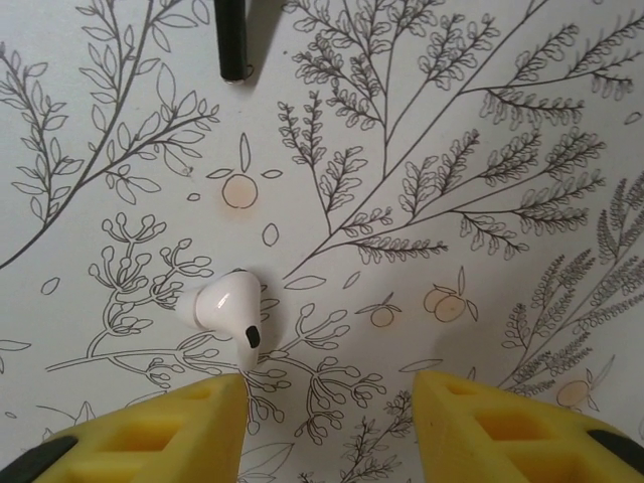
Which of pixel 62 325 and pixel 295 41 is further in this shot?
pixel 62 325

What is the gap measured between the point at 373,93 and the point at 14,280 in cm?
10.6

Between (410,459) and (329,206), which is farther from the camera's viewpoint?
(410,459)

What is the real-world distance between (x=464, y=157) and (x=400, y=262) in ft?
0.11

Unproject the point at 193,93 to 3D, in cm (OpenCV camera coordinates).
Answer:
(-3.0, -3.4, 9.1)

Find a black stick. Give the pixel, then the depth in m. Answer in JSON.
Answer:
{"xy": [231, 40], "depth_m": 0.080}

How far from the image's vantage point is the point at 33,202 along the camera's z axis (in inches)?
3.83

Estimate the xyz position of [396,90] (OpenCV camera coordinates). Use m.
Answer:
(0.017, -0.036, 0.093)

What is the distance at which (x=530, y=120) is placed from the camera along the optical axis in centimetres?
9.8

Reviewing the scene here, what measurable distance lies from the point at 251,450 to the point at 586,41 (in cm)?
15.3

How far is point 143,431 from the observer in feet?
0.23

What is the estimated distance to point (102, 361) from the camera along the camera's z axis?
0.12 meters

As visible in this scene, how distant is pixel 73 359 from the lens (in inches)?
4.54

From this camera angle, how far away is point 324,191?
10.1 cm

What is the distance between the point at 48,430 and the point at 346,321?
102mm

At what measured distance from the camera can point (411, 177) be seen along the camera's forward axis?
10.2cm

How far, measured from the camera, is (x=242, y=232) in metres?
0.10

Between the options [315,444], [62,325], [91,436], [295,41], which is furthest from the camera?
[315,444]
